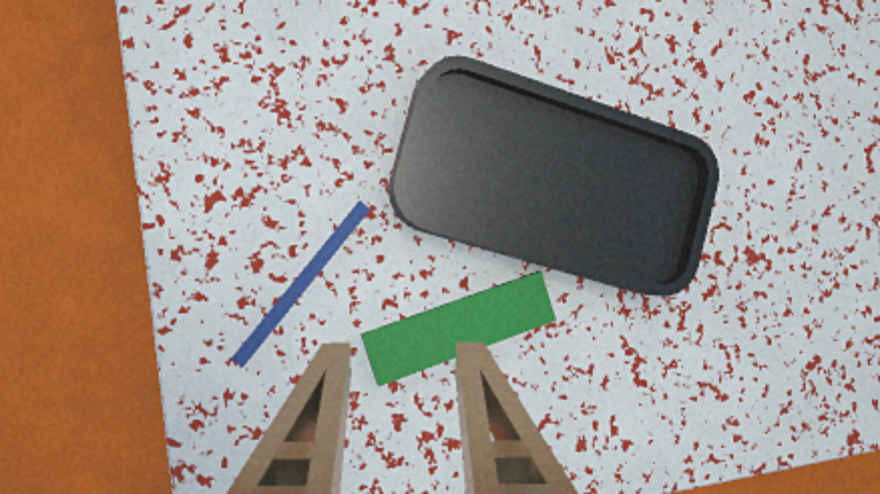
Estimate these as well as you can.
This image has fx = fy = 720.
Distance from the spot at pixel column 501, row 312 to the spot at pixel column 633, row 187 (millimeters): 128
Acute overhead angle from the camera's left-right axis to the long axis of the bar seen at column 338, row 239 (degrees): 51
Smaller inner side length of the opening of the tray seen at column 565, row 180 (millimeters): 97
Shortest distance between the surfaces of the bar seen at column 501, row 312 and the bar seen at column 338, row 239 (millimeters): 45
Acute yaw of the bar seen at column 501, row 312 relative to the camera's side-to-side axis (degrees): 18
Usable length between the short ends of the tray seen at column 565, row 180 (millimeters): 203
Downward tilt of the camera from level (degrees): 76
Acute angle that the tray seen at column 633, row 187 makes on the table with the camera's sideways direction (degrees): 15
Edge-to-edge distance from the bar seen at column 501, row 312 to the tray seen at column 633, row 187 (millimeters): 4
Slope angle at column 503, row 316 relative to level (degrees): 0
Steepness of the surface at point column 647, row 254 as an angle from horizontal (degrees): 0
